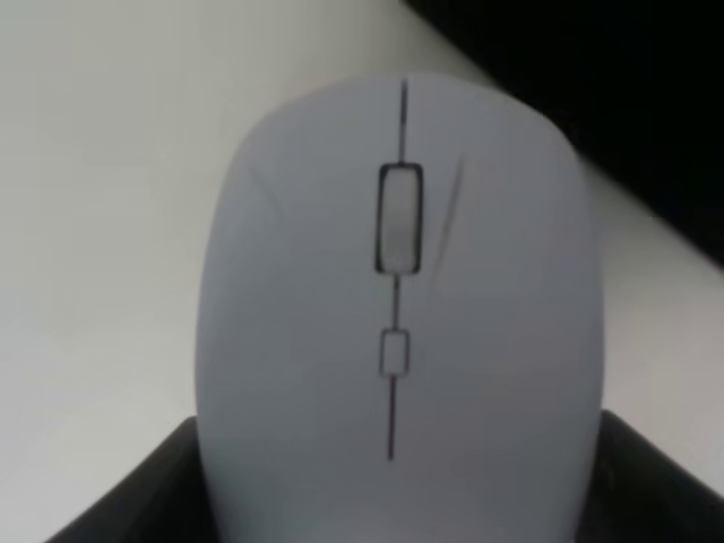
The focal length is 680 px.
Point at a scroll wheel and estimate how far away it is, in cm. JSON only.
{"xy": [401, 183], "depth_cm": 10.0}
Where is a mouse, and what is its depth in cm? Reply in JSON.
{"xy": [401, 333], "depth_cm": 9.7}
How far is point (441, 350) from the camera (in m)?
0.097
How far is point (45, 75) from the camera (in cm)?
15.6
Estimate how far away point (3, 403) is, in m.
0.170
